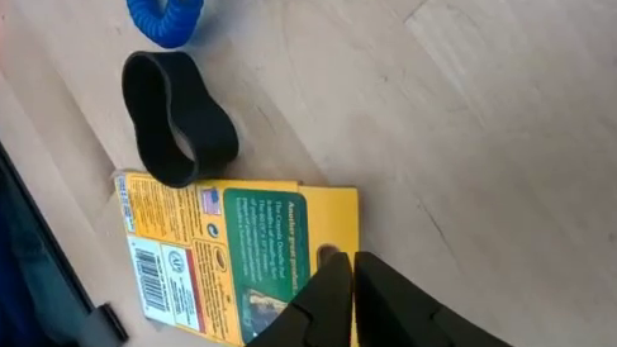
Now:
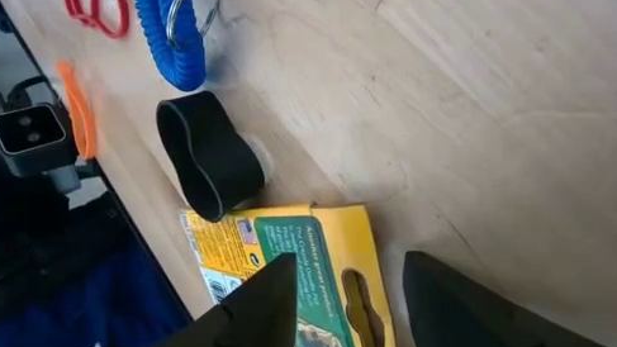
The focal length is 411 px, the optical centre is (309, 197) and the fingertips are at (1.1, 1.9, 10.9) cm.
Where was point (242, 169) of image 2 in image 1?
[219, 137]
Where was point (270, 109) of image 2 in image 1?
[261, 85]
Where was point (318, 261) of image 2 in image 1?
[294, 236]
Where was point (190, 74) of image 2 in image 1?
[179, 31]
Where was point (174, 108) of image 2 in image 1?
[155, 62]
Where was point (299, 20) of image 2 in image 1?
[319, 10]
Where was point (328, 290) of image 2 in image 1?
[299, 264]
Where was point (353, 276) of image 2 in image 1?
[327, 252]
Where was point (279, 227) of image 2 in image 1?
[255, 200]
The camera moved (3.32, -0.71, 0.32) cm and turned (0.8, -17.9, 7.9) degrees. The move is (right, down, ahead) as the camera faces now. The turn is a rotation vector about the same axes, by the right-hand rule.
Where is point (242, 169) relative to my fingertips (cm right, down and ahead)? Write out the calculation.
In image 1: (219, 137)
Lens distortion: small
Corrected for the turn = (219, 137) rotated by (-0.8, 17.9, -7.9) degrees = (342, 148)
Parallax in x = 342 - 242 = 100 px
Pixels from centre = 342 - 309 = 33 px
Depth = (focal length × move right - pixels from centre × move ahead) / parallax = (411 × 3.32 - 33 × 0.32) / 100 = (1364.52 - 10.56) / 100 = 1353.96 / 100 = 13.5 cm
Right of the camera = (x - centre x) × depth / focal length = (242 - 309) × 13.5 / 411 = -2.2 cm
Down from the camera = (y - centre y) × depth / focal length = (169 - 197) × 13.5 / 411 = -0.9 cm
From the fingertips = (right, down, depth) - fingertips = (-2.2, -0.9, 13.5) - (1.1, 1.9, 10.9) = (-3.3, -2.8, 2.6) cm
If I closed now, would that point be between the fingertips? no
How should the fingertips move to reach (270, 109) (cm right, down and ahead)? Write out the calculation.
In image 1: (261, 85)
Lens distortion: small
Corrected for the turn = (261, 85) rotated by (-0.8, 17.9, -7.9) degrees = (375, 89)
Parallax in x = 375 - 270 = 105 px
Pixels from centre = 375 - 309 = 66 px
Depth = (focal length × move right - pixels from centre × move ahead) / parallax = (411 × 3.32 - 66 × 0.32) / 105 = (1364.52 - 21.12) / 105 = 1343.4 / 105 = 12.8 cm
Right of the camera = (x - centre x) × depth / focal length = (270 - 309) × 12.8 / 411 = -1.2 cm
Down from the camera = (y - centre y) × depth / focal length = (109 - 197) × 12.8 / 411 = -2.7 cm
From the fingertips = (right, down, depth) - fingertips = (-1.2, -2.7, 12.8) - (1.1, 1.9, 10.9) = (-2.3, -4.6, 1.9) cm
If I closed now, would that point be between the fingertips? no
